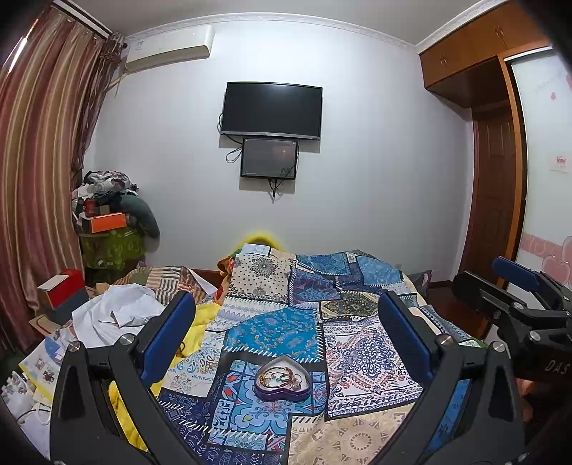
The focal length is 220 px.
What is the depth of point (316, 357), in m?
0.418
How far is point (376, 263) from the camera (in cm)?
98.4
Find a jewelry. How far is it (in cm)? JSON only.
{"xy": [280, 376], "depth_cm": 33.3}
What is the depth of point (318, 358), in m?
0.414
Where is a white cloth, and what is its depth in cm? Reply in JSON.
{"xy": [117, 315], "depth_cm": 56.3}
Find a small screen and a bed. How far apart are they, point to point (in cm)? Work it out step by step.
Small screen: pixel (268, 158), depth: about 149.6 cm
Bed: pixel (358, 358), depth: about 36.5 cm
Gap in the image plane: about 80.7 cm
Depth gap = 149.6 - 36.5 = 113.1 cm
Distance = sqrt(gap in the image plane^2 + depth gap^2) = sqrt(80.7^2 + 113.1^2) = 138.9 cm
